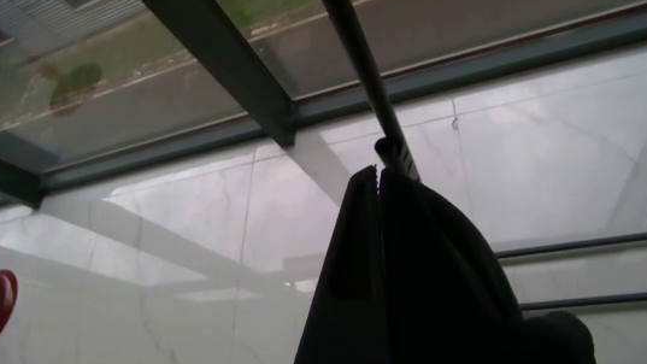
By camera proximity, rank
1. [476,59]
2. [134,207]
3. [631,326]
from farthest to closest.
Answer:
1. [134,207]
2. [476,59]
3. [631,326]

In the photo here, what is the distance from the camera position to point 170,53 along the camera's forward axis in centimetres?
118.8

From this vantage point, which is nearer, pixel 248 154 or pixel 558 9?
pixel 558 9

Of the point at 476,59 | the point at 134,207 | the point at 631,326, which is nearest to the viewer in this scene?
the point at 631,326

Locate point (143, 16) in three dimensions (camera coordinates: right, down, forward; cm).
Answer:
(-47.8, -44.3, 107.4)

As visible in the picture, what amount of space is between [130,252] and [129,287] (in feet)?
0.428

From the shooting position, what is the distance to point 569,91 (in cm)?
104.1

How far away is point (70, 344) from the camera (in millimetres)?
1448

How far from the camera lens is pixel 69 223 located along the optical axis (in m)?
1.683

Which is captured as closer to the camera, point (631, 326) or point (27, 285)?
point (631, 326)

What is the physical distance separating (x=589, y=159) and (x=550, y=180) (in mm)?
108

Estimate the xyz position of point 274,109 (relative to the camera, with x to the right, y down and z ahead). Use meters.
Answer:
(-0.156, -0.231, 1.262)

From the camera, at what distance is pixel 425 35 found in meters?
1.104

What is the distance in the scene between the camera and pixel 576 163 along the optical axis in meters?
0.970

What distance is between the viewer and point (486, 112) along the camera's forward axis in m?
1.119

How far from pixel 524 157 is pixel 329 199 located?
57.5 cm

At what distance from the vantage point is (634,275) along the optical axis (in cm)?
83.5

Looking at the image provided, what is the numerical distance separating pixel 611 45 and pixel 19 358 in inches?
88.01

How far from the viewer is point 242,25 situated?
1089 mm

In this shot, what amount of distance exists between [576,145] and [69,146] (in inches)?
70.01

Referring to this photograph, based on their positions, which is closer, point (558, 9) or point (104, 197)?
point (558, 9)

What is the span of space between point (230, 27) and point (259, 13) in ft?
0.278

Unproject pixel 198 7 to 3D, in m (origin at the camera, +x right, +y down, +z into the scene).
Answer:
(-0.299, -0.417, 0.959)
